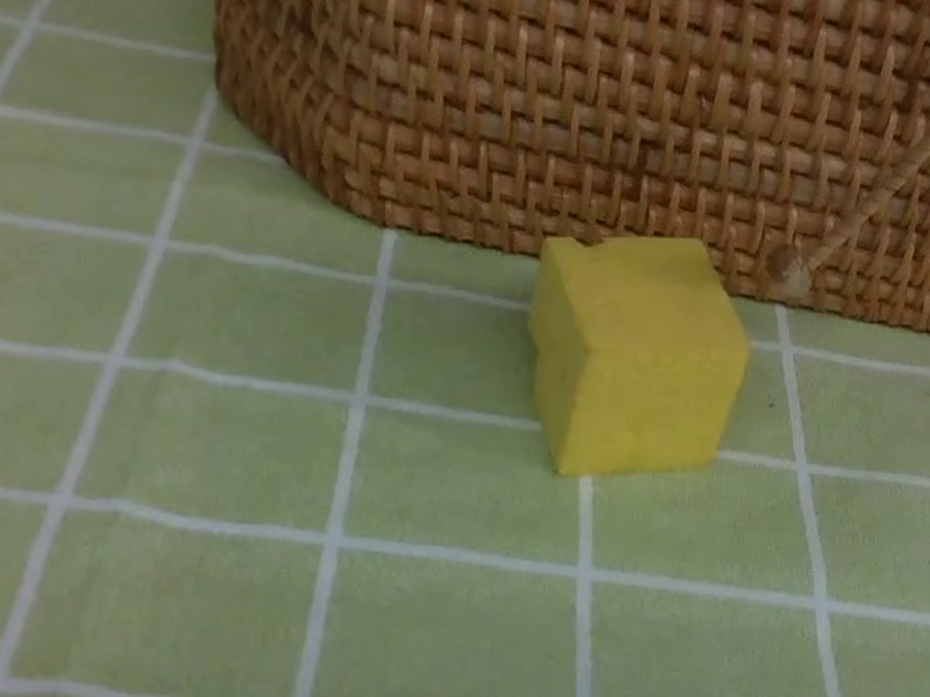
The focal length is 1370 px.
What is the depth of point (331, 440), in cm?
27.6
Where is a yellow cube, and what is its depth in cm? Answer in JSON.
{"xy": [632, 321], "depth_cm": 26.7}
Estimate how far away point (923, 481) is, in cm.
31.6
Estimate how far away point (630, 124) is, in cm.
29.9
